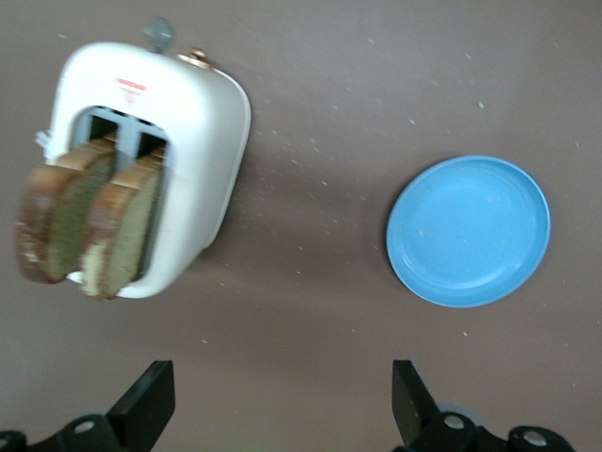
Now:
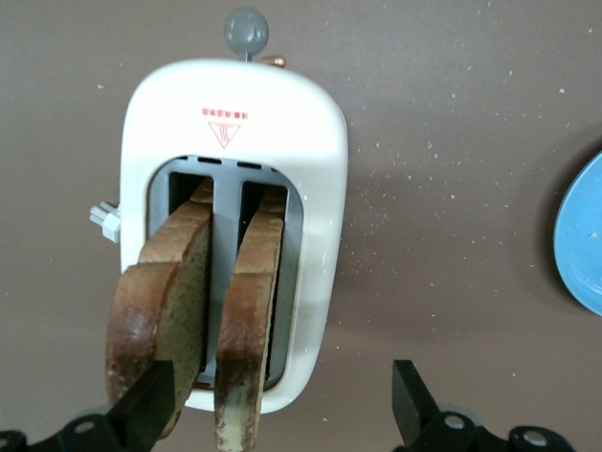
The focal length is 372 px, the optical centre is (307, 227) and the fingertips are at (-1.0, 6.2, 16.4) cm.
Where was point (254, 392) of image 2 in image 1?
[107, 252]
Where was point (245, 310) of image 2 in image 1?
[107, 202]
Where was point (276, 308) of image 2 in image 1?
[152, 224]
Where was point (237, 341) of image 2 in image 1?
[98, 218]
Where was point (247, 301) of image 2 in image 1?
[110, 197]
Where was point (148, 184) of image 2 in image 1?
[75, 120]
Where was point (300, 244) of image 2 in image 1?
[171, 182]
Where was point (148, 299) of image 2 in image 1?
[50, 185]
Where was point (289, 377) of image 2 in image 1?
[153, 273]
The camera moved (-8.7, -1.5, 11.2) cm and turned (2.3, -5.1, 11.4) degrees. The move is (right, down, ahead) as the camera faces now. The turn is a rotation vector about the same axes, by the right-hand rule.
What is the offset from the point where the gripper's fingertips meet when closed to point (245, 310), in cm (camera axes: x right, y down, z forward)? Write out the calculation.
Same point in image 1: (107, 202)
Lens distortion: small
With the camera's turn undone = (107, 202) rotated by (-2.3, 5.1, -11.4) degrees = (148, 253)
Parallax in x = 148 − 245 = -97 px
Pixels from centre = 148 − 307 = -159 px
Depth = (focal length × move right − pixels from centre × move ahead) ÷ parallax = (372 × (-8.7) − (-159) × 11.2) ÷ (-97) = (-3236.4 − (-1780.8)) ÷ (-97) = -1455.6 ÷ (-97) = 15.0 cm
Right of the camera = (x − centre x) × depth ÷ focal length = (245 − 307) × 15.0 ÷ 372 = -2.5 cm
Down from the camera = (y − centre y) × depth ÷ focal length = (310 − 227) × 15.0 ÷ 372 = 3.3 cm
Offset = (right, down, depth) − fingertips = (-2.5, 3.3, 15.0) − (-1.0, 6.2, 16.4) = (-1.5, -2.9, -1.4) cm
Between the fingers? no
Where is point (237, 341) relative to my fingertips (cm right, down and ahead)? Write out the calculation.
Same point in image 1: (98, 218)
Lens distortion: small
With the camera's turn undone = (98, 218) rotated by (-2.3, 5.1, -11.4) degrees = (143, 269)
Parallax in x = 143 − 237 = -94 px
Pixels from centre = 143 − 307 = -164 px
Depth = (focal length × move right − pixels from centre × move ahead) ÷ parallax = (372 × (-8.7) − (-164) × 11.2) ÷ (-94) = (-3236.4 − (-1836.8)) ÷ (-94) = -1399.6 ÷ (-94) = 14.9 cm
Right of the camera = (x − centre x) × depth ÷ focal length = (237 − 307) × 14.9 ÷ 372 = -2.8 cm
Down from the camera = (y − centre y) × depth ÷ focal length = (341 − 227) × 14.9 ÷ 372 = 4.6 cm
Offset = (right, down, depth) − fingertips = (-2.8, 4.6, 14.9) − (-1.0, 6.2, 16.4) = (-1.8, -1.6, -1.5) cm
Between the fingers? maybe
